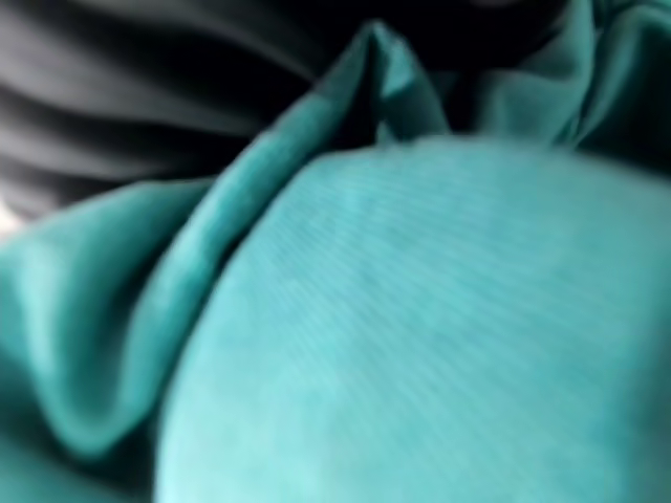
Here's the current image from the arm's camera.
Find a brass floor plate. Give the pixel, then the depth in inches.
This photo doesn't show any brass floor plate.
From pixel <34, 121>, how far is pixel <393, 291> in inches?
Straight-line distance, pixel <34, 121> to pixel <393, 291>: 3.1 inches.
please estimate depth for pixel <37, 253>
Give it in inches.
The distance between the camera and pixel <37, 253> comes out to 1.9 inches.
Give a pixel on the teal cloth, and its distance along the optical axis in inches.
<418, 315>, 1.7 inches
